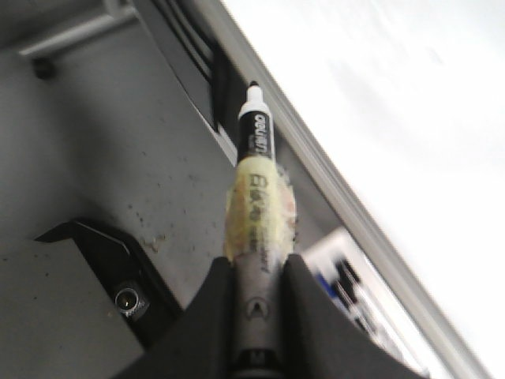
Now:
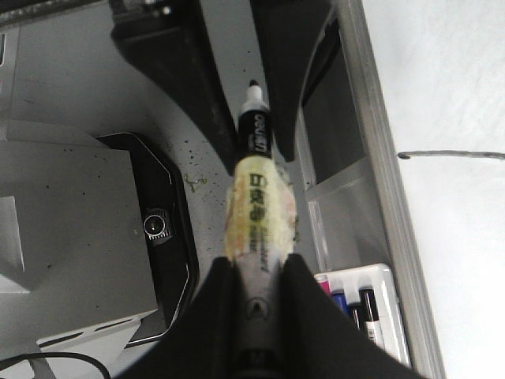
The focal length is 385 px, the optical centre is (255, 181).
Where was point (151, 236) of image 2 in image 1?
[128, 312]
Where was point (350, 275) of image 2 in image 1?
[323, 256]
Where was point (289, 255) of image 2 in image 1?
on the gripper
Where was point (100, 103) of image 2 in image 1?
[27, 204]
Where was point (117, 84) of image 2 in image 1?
[37, 179]
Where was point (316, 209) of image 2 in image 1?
hidden
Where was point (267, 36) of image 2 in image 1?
moved
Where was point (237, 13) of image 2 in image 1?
[131, 69]
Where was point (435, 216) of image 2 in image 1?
[359, 155]
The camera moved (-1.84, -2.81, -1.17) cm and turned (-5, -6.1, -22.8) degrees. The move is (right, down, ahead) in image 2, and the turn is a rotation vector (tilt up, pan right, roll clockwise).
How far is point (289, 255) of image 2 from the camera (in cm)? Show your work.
Same point in image 1: it moves with the camera, so can't triangulate
Depth ≈ 11.3 cm
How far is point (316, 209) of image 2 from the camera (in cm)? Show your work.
Same point in image 1: hidden, so can't triangulate
Depth ≈ 69.0 cm
